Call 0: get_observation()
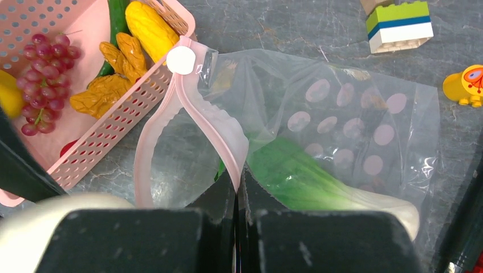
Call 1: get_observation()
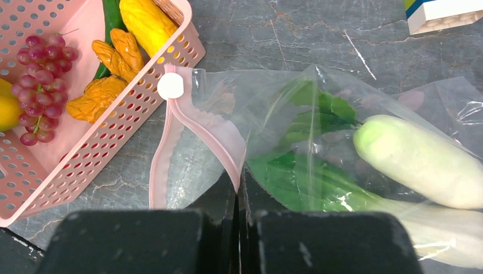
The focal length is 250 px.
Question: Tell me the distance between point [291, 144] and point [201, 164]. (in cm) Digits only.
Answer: 11.1

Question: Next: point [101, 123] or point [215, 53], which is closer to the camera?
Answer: point [101, 123]

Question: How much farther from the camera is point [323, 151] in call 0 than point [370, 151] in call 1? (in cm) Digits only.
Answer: 6.8

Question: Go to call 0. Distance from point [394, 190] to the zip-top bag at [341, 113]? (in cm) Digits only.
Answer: 11.9

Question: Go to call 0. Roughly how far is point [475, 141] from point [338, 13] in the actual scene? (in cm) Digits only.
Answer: 25.0

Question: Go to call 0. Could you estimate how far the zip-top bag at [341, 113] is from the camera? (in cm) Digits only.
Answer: 32.8

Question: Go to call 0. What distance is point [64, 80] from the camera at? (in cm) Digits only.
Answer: 34.1

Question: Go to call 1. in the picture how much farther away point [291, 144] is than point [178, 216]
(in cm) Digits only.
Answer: 25.5

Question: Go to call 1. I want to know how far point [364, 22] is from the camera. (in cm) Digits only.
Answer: 28.6

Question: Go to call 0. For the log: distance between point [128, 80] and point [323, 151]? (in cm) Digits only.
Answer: 28.0

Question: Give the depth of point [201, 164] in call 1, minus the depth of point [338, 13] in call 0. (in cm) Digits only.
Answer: -4.9

